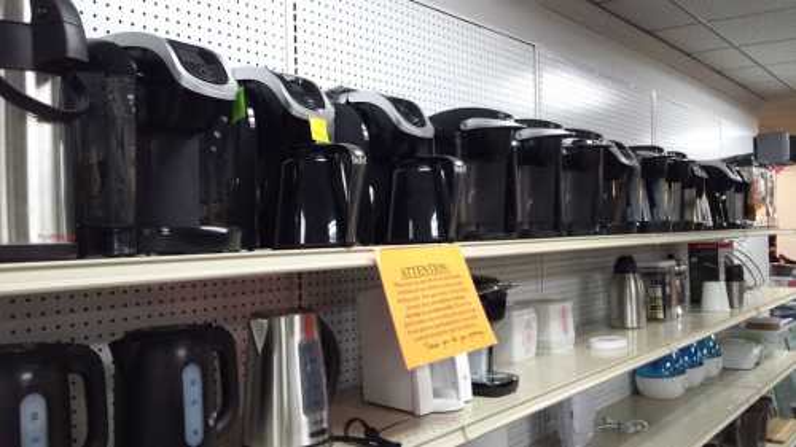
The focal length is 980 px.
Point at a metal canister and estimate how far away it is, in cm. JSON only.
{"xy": [663, 290], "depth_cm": 317.4}
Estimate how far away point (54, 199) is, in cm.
151.1
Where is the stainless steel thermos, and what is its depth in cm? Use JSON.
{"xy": [628, 296], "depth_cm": 302.5}
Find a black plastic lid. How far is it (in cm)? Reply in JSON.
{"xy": [464, 115], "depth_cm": 221.6}
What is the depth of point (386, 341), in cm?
206.4
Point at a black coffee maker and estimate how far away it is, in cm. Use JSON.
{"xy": [182, 147], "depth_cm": 168.4}
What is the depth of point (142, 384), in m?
1.668
